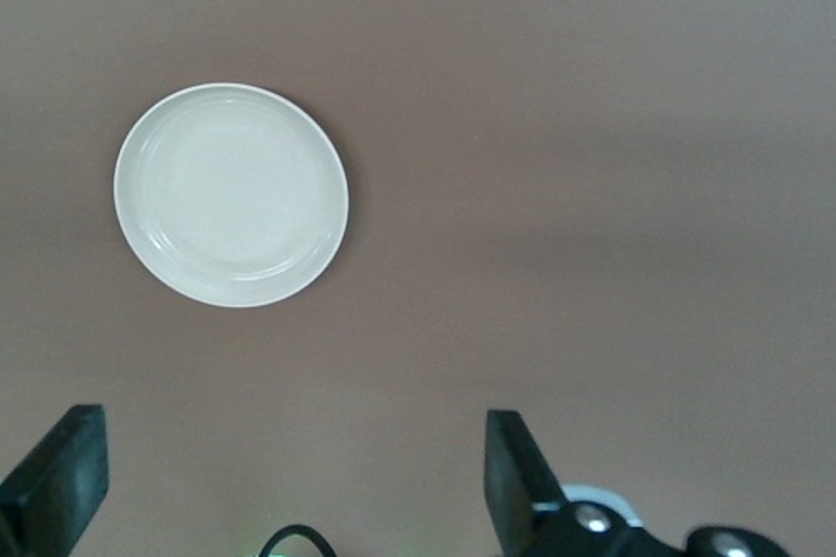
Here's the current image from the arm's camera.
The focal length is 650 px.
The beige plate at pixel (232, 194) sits 56.4 cm from the camera.
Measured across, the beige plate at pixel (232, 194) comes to 19.9 cm.
